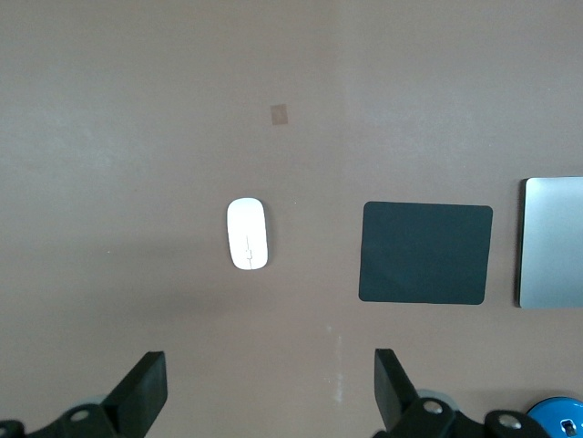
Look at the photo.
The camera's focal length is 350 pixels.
<question>How far does the TCP still need to travel forward to reach the level of the mouse at (246, 213), in cm?</question>
<answer>39.1</answer>
<question>In the tool frame, what's the up-or-down component of the offset to the mouse at (246, 213) from the tool axis, in cm?</question>
<answer>up 4.2</answer>
<question>On which side, left or right, of the fingers is the mouse at (246, 213)?</question>
<answer>left</answer>
